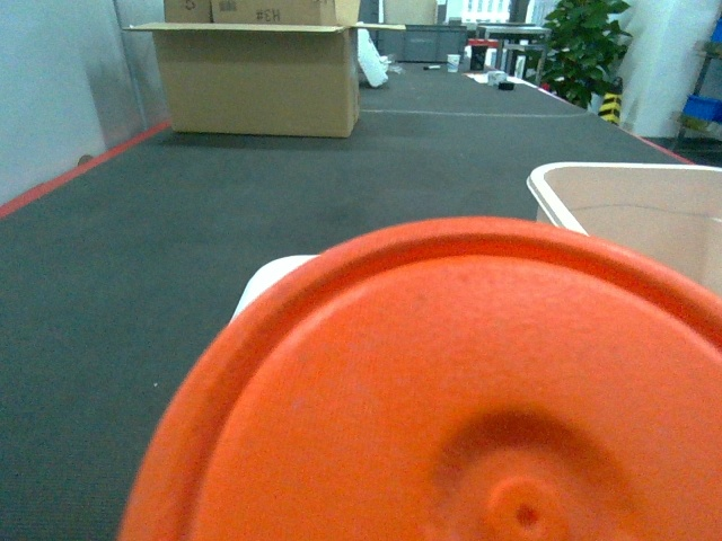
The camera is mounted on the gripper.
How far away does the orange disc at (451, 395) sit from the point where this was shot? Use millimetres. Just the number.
71
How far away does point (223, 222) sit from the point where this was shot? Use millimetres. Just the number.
702
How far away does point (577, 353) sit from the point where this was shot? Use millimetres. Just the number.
73
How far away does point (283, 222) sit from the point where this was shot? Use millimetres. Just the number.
700
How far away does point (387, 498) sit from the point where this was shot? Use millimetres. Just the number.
66
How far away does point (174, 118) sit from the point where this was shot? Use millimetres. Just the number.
1155
